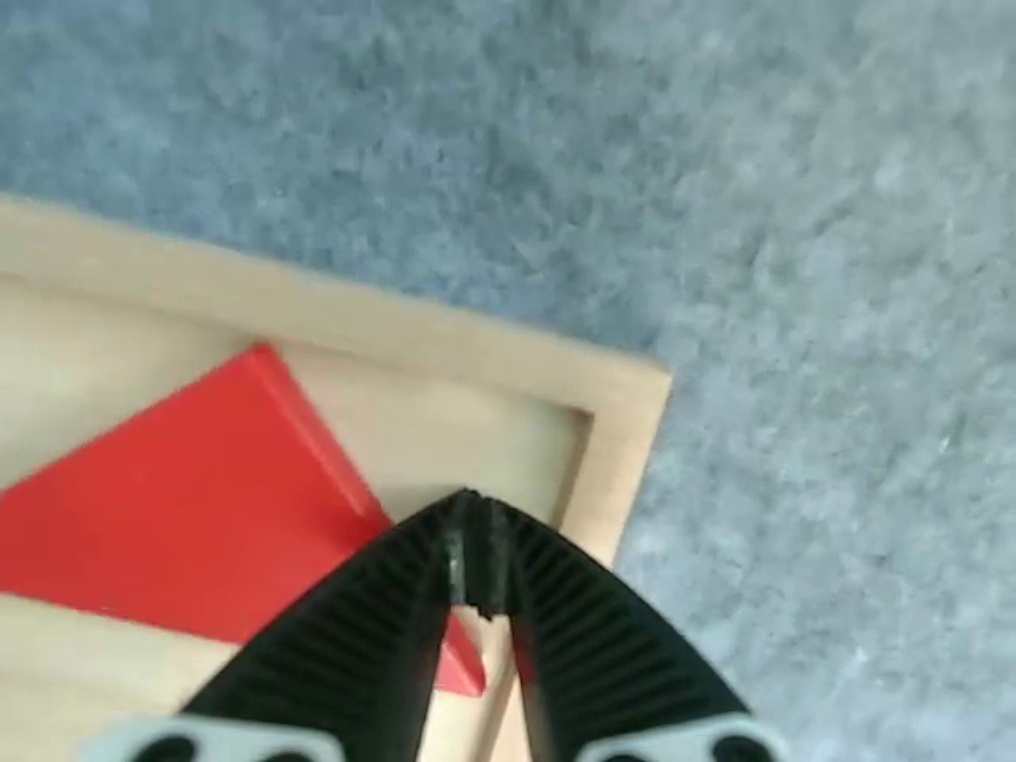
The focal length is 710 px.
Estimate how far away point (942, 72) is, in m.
0.102
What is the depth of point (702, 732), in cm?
7.6
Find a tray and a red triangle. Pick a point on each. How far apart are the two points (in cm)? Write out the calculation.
Tray: pixel (399, 334), depth ≈ 10.5 cm
Red triangle: pixel (177, 494), depth ≈ 11.1 cm
Offset in the image plane ≈ 4.3 cm
Depth offset = 11.1 − 10.5 = 0.6 cm
Distance = √(offset in the image plane² + depth offset²) = √(4.3² + 0.6²) = 4.3 cm
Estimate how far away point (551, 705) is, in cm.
8.2
